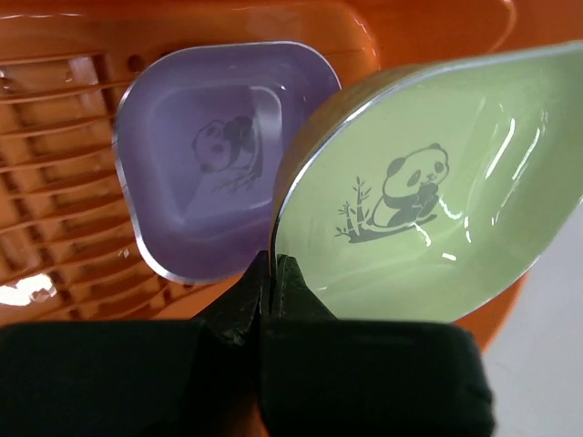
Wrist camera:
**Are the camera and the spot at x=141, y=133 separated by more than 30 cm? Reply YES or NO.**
NO

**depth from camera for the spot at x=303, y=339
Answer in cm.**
3.3 cm

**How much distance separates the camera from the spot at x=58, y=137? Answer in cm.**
18.5 cm

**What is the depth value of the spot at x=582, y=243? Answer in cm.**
57.5 cm

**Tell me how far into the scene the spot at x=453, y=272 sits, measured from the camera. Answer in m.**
0.198 m

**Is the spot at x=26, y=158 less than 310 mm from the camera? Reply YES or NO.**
YES

